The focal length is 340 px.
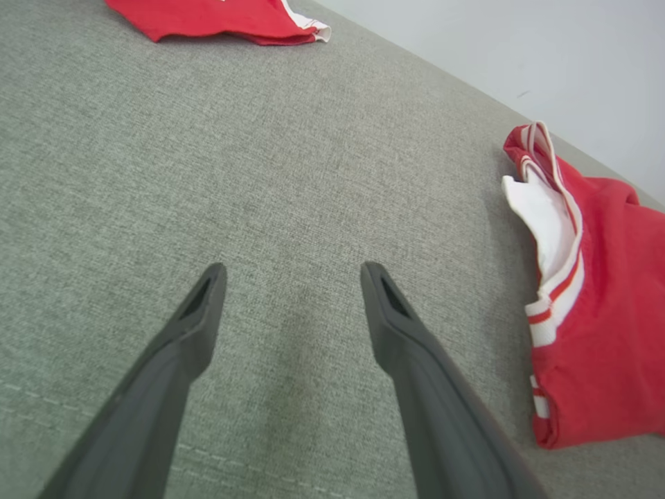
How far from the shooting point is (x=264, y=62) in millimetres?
198

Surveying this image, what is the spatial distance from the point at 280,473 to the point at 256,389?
0.089ft

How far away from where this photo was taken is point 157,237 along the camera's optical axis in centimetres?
11.6

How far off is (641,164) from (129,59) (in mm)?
820

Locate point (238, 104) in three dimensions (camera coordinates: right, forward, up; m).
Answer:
(-0.047, 0.166, 0.073)

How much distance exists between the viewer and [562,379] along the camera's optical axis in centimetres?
13.9

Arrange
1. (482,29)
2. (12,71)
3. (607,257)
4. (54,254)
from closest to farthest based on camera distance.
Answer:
(54,254)
(12,71)
(607,257)
(482,29)

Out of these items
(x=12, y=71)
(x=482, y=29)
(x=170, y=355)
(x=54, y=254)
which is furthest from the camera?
(x=482, y=29)

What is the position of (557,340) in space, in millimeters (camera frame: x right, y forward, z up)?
(91, 143, -37)

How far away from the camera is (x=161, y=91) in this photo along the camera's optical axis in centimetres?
15.0

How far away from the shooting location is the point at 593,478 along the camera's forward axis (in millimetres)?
147

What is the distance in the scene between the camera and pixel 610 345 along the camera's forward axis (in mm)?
156

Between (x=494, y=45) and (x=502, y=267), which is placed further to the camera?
(x=494, y=45)

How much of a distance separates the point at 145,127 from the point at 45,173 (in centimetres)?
4.4

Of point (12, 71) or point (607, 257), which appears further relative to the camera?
point (607, 257)

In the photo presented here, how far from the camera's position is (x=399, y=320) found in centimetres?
8.1

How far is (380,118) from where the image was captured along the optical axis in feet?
0.71

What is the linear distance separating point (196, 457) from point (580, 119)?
744 millimetres

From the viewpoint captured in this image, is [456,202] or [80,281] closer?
[80,281]

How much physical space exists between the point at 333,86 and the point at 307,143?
0.216 ft

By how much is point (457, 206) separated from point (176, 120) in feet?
0.50

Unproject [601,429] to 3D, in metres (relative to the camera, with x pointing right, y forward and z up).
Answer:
(0.109, 0.139, -0.073)

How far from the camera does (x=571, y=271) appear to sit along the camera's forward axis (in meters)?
0.17
